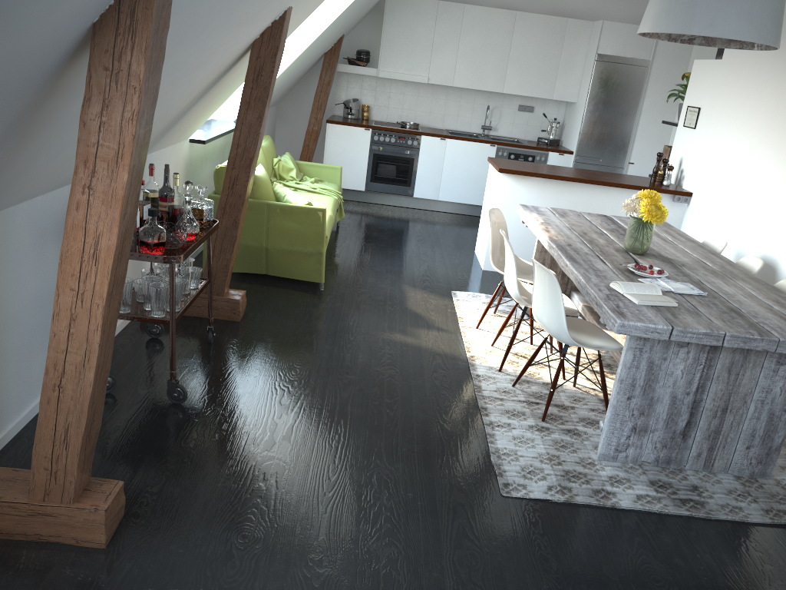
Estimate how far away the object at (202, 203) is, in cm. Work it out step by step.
Edge pixels: (201, 185), (201, 227)
Actual size: about 21.7 cm
Size in pixels = 227 - 185 = 42 px
Focal length: about 680 px
Depth = focal length * actual size / size in pixels = 680 * 21.7 / 42 = 351.3 cm
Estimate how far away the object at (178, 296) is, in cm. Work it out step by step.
Edge pixels: (178, 276), (176, 311)
Actual size: about 16.7 cm
Size in pixels = sqrt((178 - 176)^2 + (311 - 276)^2) = 35 px
Depth = focal length * actual size / size in pixels = 680 * 16.7 / 35 = 324.5 cm
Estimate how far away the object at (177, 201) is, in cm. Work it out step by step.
Edge pixels: (177, 172), (175, 223)
Actual size: about 24.9 cm
Size in pixels = sqrt((177 - 175)^2 + (223 - 172)^2) = 51 px
Depth = focal length * actual size / size in pixels = 680 * 24.9 / 51 = 332.0 cm
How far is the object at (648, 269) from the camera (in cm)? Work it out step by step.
Edge pixels: (628, 266), (667, 273)
Actual size: about 20.6 cm
Size in pixels = sqrt((667 - 628)^2 + (273 - 266)^2) = 40 px
Depth = focal length * actual size / size in pixels = 680 * 20.6 / 40 = 350.2 cm
